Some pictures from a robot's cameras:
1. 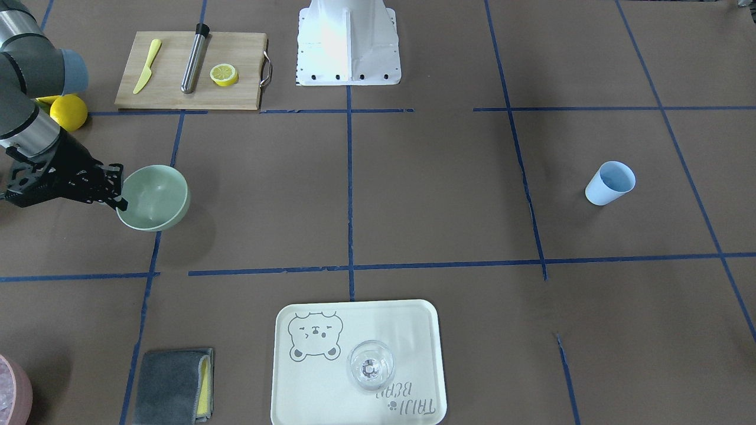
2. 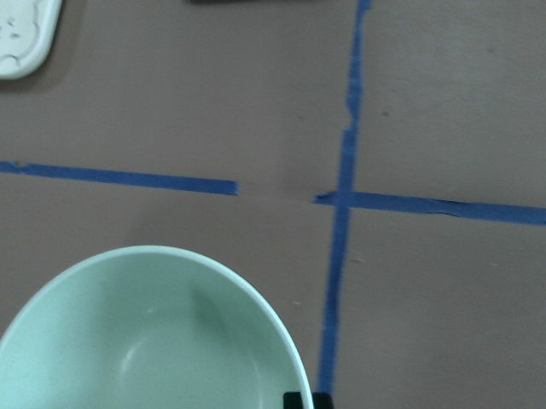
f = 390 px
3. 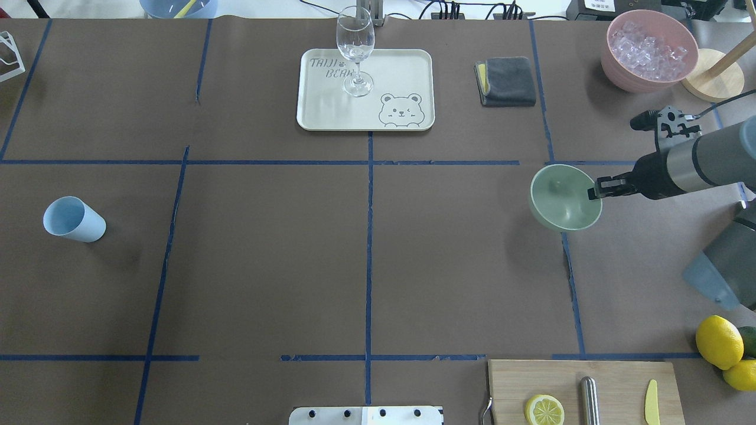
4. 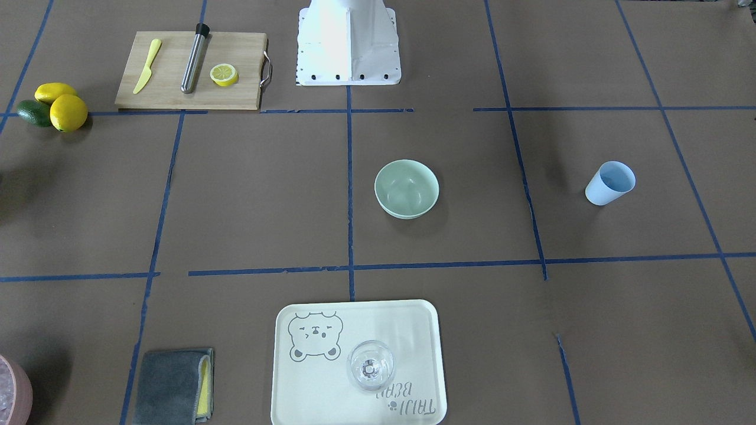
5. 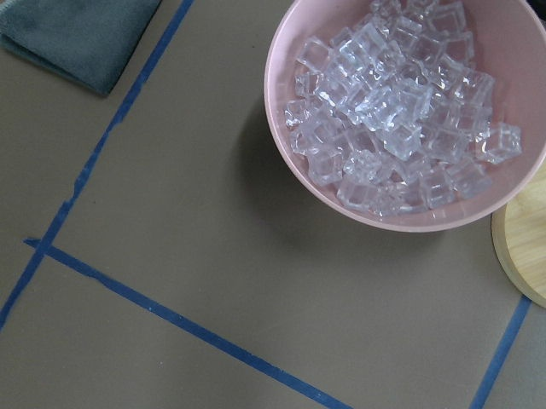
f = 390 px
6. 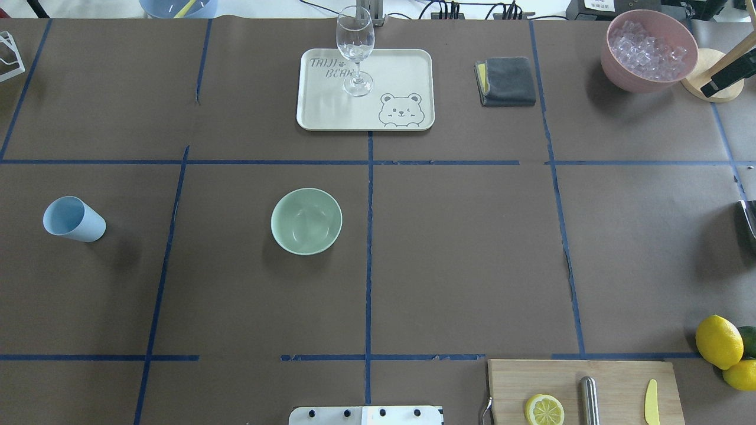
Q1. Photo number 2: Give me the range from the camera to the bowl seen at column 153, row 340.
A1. About 20.8 cm

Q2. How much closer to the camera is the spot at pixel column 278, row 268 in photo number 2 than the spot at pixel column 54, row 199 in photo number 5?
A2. 11.3 cm

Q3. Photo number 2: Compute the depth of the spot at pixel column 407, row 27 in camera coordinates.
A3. About 26.0 cm

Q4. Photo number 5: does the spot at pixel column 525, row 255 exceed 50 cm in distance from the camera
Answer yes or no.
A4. No

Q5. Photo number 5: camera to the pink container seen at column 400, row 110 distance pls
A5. About 29.9 cm

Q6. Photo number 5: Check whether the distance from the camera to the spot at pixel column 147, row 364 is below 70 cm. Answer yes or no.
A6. Yes

